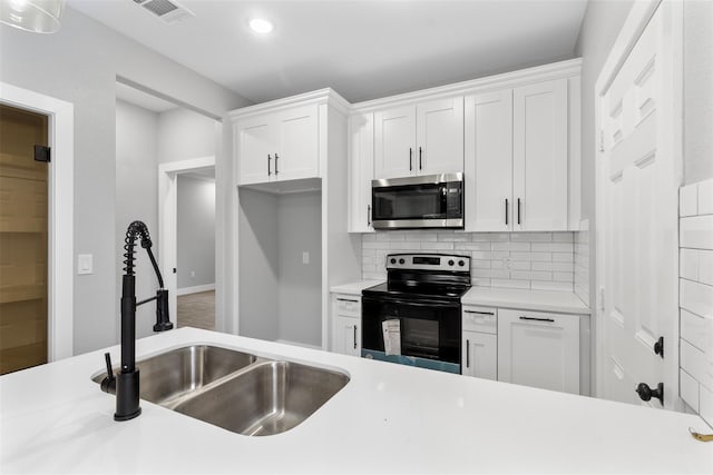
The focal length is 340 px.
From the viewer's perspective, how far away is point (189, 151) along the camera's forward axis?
3.75m

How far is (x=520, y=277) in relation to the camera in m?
2.68

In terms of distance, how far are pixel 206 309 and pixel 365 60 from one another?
4549 millimetres

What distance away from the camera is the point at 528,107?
2.38m

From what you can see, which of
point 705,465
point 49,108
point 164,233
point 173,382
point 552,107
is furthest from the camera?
point 164,233

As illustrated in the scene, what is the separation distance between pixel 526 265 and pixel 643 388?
174 cm

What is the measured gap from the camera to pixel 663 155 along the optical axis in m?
0.94

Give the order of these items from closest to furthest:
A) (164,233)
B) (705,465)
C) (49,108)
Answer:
(705,465) < (49,108) < (164,233)

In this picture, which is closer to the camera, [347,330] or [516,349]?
[516,349]

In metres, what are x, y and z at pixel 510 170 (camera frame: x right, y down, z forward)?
(1.12, -0.48, 2.44)

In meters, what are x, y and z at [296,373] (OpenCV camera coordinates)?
(-0.21, 0.47, 1.17)

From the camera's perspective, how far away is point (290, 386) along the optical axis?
118cm

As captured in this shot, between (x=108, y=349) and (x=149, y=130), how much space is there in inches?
135

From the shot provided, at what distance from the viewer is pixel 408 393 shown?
36.1 inches

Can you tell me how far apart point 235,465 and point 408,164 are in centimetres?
244

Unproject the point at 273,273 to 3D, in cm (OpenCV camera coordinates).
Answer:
(-90, 39, 368)

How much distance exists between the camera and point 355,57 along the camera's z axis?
2.65 m

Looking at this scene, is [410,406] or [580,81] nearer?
[410,406]

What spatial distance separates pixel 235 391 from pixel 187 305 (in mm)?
5334

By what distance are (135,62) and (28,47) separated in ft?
2.09

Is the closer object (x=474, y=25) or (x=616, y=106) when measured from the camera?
(x=616, y=106)

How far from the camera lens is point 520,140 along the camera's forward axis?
240cm

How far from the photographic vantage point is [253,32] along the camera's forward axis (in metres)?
2.32
